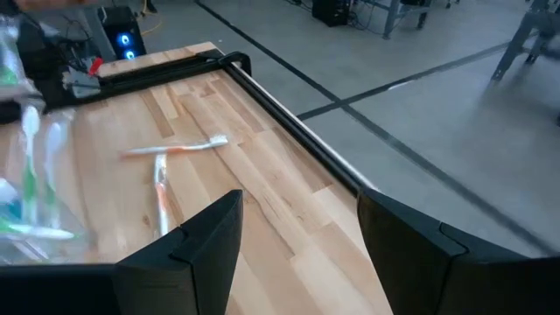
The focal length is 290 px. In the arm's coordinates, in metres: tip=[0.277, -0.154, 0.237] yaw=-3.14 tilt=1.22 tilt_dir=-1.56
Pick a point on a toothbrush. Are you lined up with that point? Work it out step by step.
Toothbrush: at (30, 121)
Going straight down, the gripper lands: below the picture
Gap right in the picture ≈ -0.286 m
Gap up in the picture ≈ 0.189 m
Picture right, in the arm's axes = (cos(yaw), sin(yaw)) = (cos(-3.14), sin(-3.14)) = (-1.000, -0.002)
Picture up, in the arm's axes = (-sin(yaw), cos(yaw)) = (0.002, -1.000)
Move = gap right × picture right + gap up × picture up = -0.286 × (-1.000, -0.002) + 0.189 × (0.002, -1.000) = (0.286, -0.188) m
Target = tip + move = (0.277, -0.154) + (0.286, -0.188) = (0.563, -0.342) m
Length of the move = √(0.286² + (-0.188)²) = 0.342 m
Lined up (within 0.02 m)? 0.342 ≥ 0.02, so no
